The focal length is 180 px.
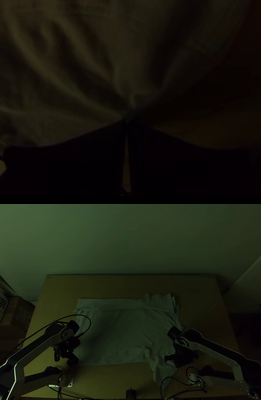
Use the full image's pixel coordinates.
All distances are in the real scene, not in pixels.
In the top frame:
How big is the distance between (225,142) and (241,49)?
0.269 feet

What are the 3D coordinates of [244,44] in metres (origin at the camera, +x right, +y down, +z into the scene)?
(0.060, -0.026, 0.074)

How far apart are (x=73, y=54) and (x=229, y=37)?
0.263ft

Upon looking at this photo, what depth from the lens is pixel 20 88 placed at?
0.092 meters

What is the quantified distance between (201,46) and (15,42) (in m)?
0.103

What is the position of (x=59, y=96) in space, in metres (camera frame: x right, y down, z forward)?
(-0.040, 0.000, 0.094)

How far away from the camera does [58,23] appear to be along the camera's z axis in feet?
0.246

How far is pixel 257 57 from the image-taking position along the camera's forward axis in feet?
0.253

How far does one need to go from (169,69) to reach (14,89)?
9.3 centimetres

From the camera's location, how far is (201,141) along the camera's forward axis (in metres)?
0.125

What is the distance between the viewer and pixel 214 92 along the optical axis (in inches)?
3.73

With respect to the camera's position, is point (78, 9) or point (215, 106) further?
point (215, 106)

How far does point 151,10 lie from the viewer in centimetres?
6.7

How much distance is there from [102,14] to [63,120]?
0.068 meters

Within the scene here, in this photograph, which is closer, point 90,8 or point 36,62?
point 90,8

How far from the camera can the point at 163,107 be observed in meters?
0.093

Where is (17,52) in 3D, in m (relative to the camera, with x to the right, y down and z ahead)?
(-0.068, -0.026, 0.087)

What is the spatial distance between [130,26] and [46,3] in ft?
0.141

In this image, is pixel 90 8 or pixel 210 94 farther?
pixel 210 94

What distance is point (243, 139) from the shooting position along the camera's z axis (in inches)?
4.85

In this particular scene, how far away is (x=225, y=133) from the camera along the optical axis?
0.118 m
